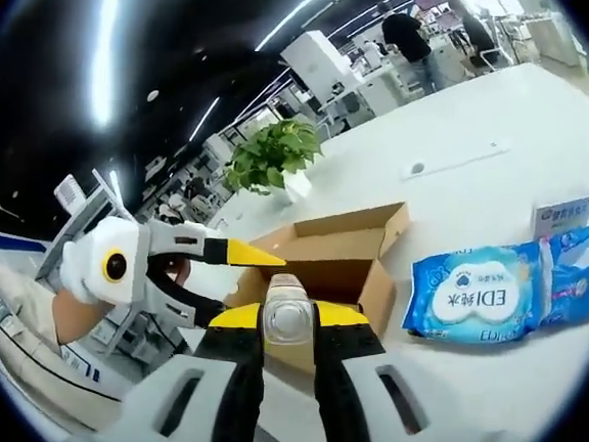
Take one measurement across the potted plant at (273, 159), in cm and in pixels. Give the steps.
Actual size ≈ 27.3 cm
Opposite edges: (267, 194), (280, 121)
Size in pixels = √((280 - 267)² + (194 - 121)²) = 74 px
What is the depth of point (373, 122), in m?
0.93
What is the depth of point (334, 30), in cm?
434.8
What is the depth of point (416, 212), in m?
0.36
